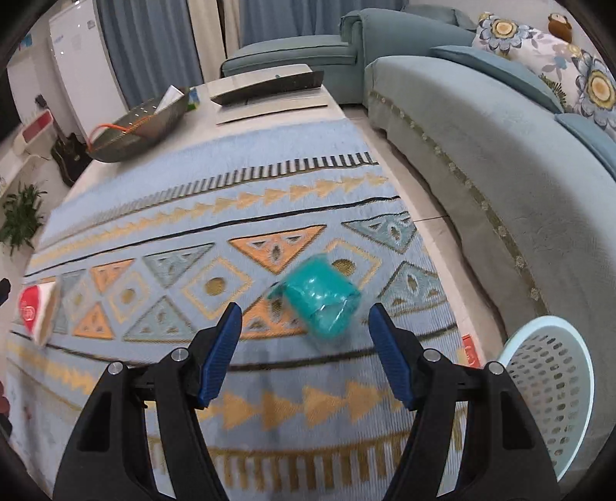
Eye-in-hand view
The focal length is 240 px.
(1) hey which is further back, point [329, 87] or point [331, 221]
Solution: point [329, 87]
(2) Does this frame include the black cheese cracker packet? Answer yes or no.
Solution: no
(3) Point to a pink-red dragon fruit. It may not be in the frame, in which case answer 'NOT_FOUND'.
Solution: NOT_FOUND
